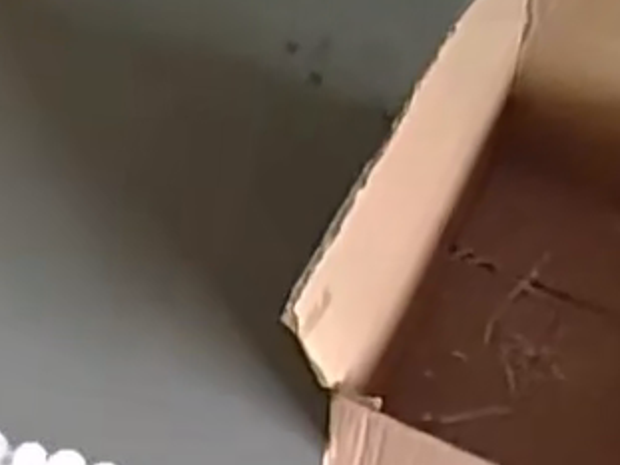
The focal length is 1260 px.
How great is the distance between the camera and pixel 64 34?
146.4 cm

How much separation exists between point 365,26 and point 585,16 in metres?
0.511

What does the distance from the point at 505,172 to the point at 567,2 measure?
266mm

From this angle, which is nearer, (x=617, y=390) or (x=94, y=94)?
(x=617, y=390)

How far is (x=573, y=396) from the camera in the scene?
4.318ft

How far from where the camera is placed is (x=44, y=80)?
146.3 centimetres

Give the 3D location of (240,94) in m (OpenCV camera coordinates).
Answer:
(-0.077, -0.152, 1.398)

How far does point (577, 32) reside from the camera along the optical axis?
3.815ft

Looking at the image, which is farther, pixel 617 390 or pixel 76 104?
pixel 76 104

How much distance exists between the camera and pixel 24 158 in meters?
1.453

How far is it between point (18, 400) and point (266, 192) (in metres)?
0.365

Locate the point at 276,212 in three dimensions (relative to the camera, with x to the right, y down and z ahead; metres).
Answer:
(-0.037, -0.022, 1.373)

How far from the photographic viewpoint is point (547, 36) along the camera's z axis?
1190 millimetres

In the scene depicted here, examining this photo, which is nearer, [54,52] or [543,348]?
[543,348]

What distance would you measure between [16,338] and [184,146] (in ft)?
0.943

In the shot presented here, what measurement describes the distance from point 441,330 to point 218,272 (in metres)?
0.256

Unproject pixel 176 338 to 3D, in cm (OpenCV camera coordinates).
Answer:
(-14.8, 11.8, 140.6)

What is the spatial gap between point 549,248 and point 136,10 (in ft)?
1.762

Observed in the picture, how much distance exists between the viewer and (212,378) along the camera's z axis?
1.391 meters

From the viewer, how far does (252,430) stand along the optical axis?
137.5 centimetres

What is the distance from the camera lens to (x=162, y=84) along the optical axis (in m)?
1.424
